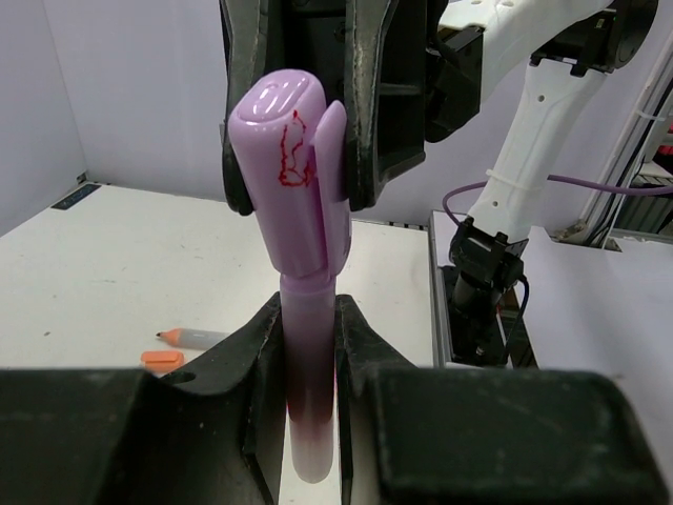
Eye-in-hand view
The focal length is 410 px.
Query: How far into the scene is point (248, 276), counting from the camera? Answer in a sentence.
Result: The z-distance from the camera to point (248, 276) is 63.4 cm.
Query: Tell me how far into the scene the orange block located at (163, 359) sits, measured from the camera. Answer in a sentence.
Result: The orange block located at (163, 359) sits 47.2 cm from the camera.
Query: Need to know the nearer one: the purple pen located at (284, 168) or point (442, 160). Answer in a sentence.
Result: Between the purple pen located at (284, 168) and point (442, 160), the one closer to the camera is the purple pen located at (284, 168).
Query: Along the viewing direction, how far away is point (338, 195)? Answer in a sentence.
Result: Point (338, 195) appears at a camera distance of 8.9 cm.
